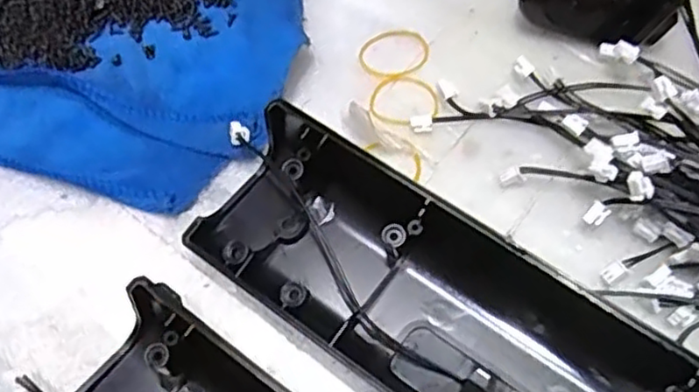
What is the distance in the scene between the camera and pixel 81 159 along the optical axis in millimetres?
302

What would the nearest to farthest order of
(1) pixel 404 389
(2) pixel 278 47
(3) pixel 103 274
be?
(1) pixel 404 389 < (3) pixel 103 274 < (2) pixel 278 47

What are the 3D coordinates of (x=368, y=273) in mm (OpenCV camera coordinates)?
(7, 31, 266)

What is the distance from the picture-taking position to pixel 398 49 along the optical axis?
12.65 inches

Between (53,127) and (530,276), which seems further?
(53,127)

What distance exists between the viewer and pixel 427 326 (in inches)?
10.13

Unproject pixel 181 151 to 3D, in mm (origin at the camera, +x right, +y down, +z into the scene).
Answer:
(-75, -20, 301)

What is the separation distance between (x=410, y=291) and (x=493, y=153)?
7.9cm

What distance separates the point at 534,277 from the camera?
0.276m

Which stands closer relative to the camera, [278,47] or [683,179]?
[683,179]

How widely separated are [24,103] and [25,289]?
0.095 m

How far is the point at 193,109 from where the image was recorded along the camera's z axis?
30.9 cm

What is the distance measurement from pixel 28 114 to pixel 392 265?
0.608ft

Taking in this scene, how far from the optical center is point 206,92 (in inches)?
12.32

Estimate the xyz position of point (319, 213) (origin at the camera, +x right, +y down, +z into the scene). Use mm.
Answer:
(-13, 8, 280)

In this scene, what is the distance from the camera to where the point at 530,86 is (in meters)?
0.313

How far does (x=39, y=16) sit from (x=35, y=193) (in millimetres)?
94

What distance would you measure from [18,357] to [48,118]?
4.42 inches

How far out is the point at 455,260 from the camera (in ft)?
0.923

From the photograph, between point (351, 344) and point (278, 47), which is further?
point (278, 47)

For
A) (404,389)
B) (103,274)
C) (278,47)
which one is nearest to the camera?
(404,389)

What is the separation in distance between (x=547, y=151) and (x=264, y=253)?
0.434ft

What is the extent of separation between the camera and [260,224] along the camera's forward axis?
0.277 meters
